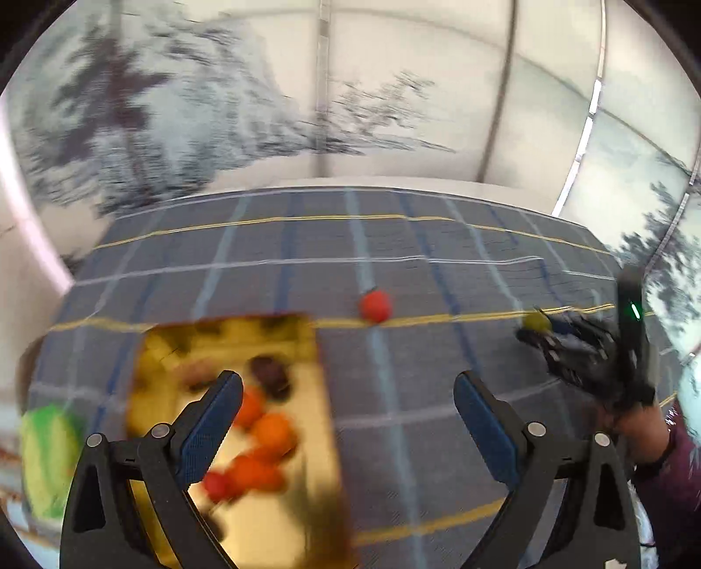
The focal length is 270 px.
Question: Give the depth of the spot at column 377, row 461 relative to the camera.
Answer: About 202 millimetres.

Question: Looking at this photo, what's the depth of the spot at column 362, row 96?
Answer: The camera is 524 millimetres from the spot at column 362, row 96.

Question: Please tell me the depth of the spot at column 439, row 155 as seen from the camera.
Answer: Estimated at 661 millimetres.

